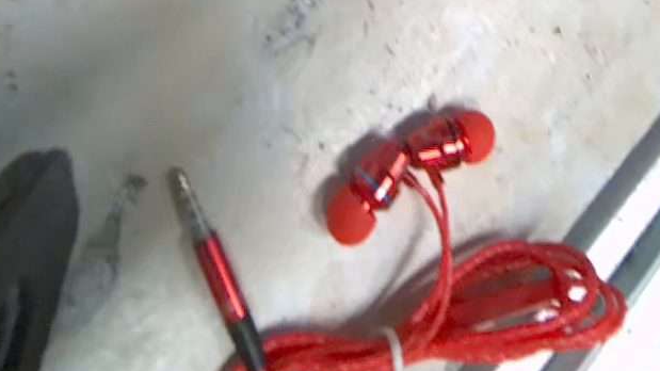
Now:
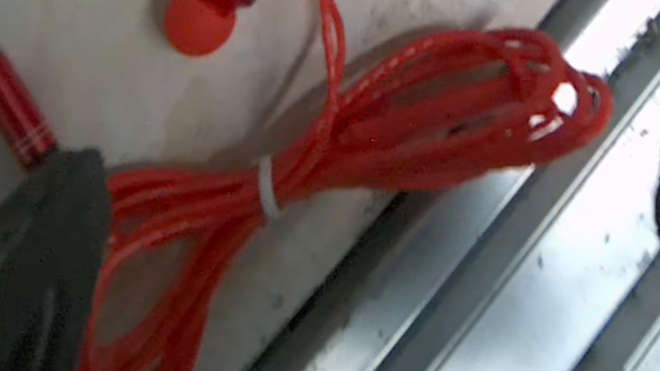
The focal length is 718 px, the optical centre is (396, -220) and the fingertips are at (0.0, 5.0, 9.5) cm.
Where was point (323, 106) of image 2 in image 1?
[428, 292]
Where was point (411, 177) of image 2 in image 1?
[490, 353]
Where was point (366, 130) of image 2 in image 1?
[458, 313]
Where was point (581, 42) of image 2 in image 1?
[590, 255]
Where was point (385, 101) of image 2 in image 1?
[470, 292]
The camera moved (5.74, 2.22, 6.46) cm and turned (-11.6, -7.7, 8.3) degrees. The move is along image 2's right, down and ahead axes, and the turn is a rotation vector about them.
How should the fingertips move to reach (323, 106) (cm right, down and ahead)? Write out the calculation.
Same point in image 1: (428, 292)
Lens distortion: small
With the camera's turn undone = (428, 292) rotated by (11.6, 7.7, -8.3) degrees = (574, 91)
Disparity in x = 574 - 323 = 251 px
Pixels from centre = 574 - 396 = 178 px
Depth = (focal length × move right - pixels from centre × move ahead) / disparity = (718 × 5.74 - 178 × 6.46) / 251 = (4121.32 - 1149.88) / 251 = 2971.44 / 251 = 11.8 cm
Right of the camera ≈ -1.2 cm
Down from the camera ≈ 5.0 cm
Offset = (right, down, depth) - fingertips = (-1.2, 5.0, 11.8) - (0.0, 5.0, 9.5) = (-1.2, 0.0, 2.3) cm
Between the fingers? no
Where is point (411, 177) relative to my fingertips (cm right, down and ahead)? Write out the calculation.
Same point in image 1: (490, 353)
Lens distortion: small
With the camera's turn undone = (490, 353) rotated by (11.6, 7.7, -8.3) degrees = (638, 136)
Disparity in x = 638 - 411 = 227 px
Pixels from centre = 638 - 396 = 242 px
Depth = (focal length × move right - pixels from centre × move ahead) / disparity = (718 × 5.74 - 242 × 6.46) / 227 = (4121.32 - 1563.32) / 227 = 2558 / 227 = 11.3 cm
Right of the camera ≈ 0.2 cm
Down from the camera ≈ 5.9 cm
Offset = (right, down, depth) - fingertips = (0.2, 5.9, 11.3) - (0.0, 5.0, 9.5) = (0.2, 0.9, 1.8) cm
Between the fingers? maybe
